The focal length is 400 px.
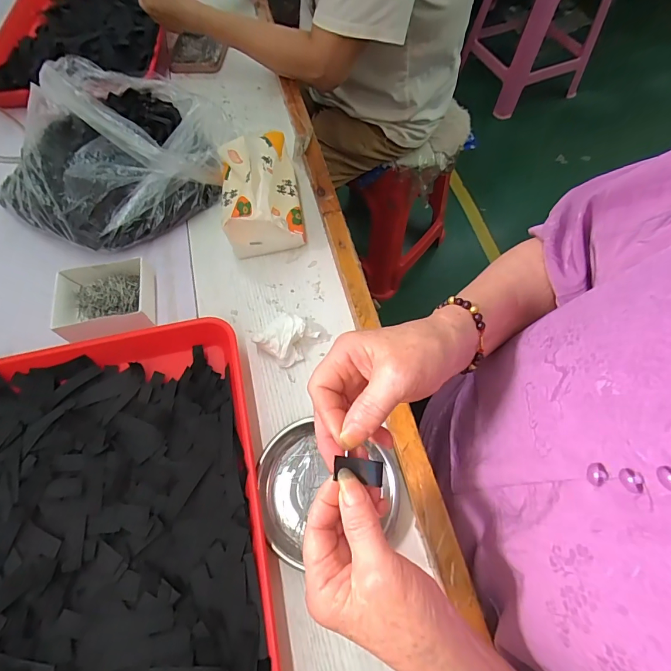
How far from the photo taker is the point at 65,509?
1.100 feet

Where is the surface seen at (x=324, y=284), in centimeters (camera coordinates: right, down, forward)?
(-1.5, -6.3, 47.8)

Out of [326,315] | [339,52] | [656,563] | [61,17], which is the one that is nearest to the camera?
[656,563]

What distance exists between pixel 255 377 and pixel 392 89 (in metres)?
0.577

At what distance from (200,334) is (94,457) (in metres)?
0.152

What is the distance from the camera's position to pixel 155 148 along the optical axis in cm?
45.2

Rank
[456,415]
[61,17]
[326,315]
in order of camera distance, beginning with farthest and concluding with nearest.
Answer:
1. [61,17]
2. [326,315]
3. [456,415]

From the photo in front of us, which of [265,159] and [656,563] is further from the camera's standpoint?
[265,159]

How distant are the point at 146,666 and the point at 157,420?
19.1 cm

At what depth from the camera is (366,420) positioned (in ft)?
0.829

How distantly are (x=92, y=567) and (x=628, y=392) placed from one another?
0.407m

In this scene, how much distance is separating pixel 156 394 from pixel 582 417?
37.3 centimetres

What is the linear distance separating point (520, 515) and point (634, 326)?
14.4cm

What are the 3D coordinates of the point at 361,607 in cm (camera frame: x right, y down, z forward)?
(1.3, 14.5, 21.8)

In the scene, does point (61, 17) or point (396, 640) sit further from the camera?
point (61, 17)

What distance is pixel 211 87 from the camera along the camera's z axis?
631mm

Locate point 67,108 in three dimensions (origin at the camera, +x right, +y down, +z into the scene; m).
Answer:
(-0.323, -0.273, 0.449)

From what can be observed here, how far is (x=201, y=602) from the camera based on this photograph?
0.322 m

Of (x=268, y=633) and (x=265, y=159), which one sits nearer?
(x=268, y=633)

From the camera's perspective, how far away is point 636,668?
0.193 m

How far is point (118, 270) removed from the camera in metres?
0.455

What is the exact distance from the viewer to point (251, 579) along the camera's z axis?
331 millimetres

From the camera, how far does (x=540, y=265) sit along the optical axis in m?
0.352
